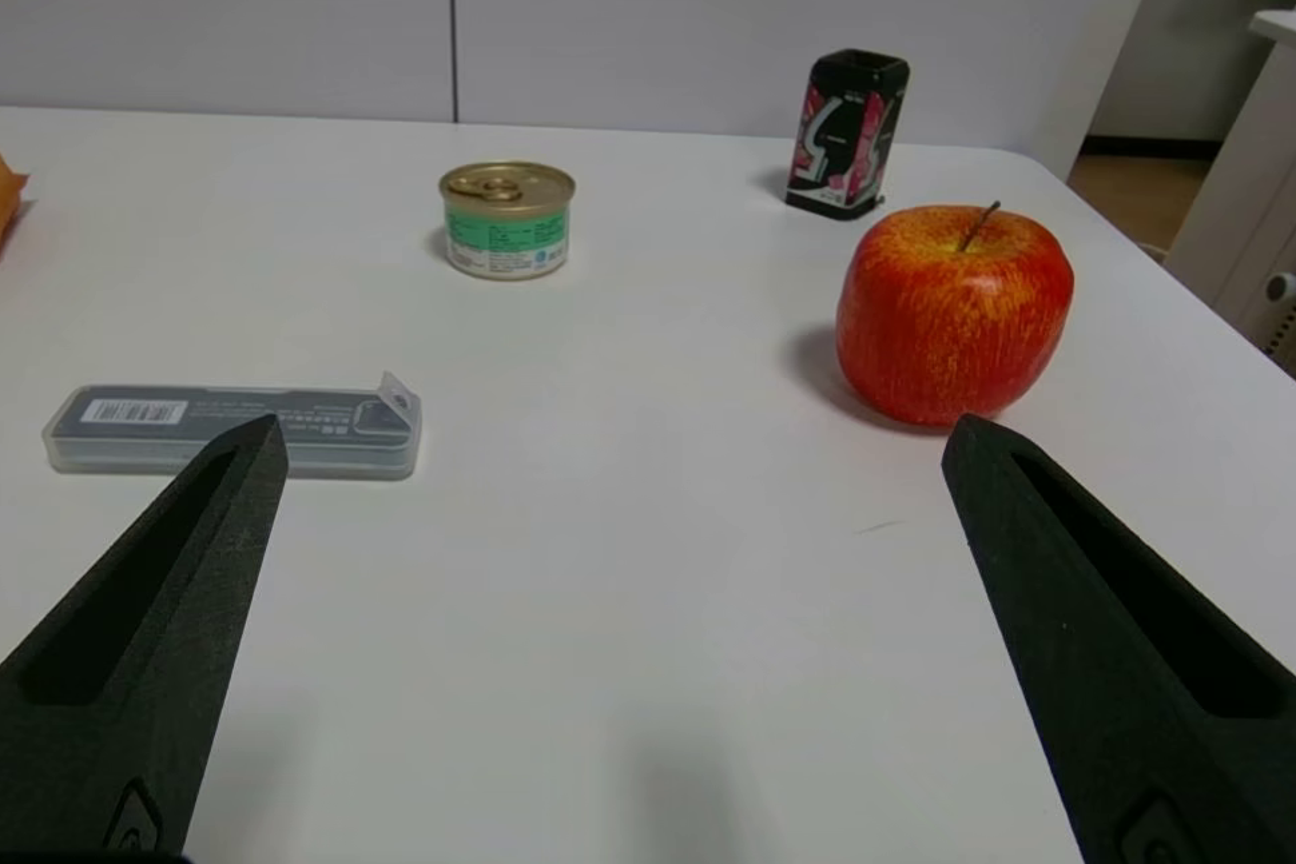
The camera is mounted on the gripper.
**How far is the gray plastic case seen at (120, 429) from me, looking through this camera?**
298 mm

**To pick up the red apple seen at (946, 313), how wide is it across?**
73 mm

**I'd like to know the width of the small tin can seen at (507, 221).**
57 mm

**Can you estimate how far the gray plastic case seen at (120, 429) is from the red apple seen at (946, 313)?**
283 mm

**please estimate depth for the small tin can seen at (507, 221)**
398 mm

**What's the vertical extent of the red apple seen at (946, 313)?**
72 mm

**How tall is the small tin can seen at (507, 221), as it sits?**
37 mm

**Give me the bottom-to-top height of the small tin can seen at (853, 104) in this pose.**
77 mm

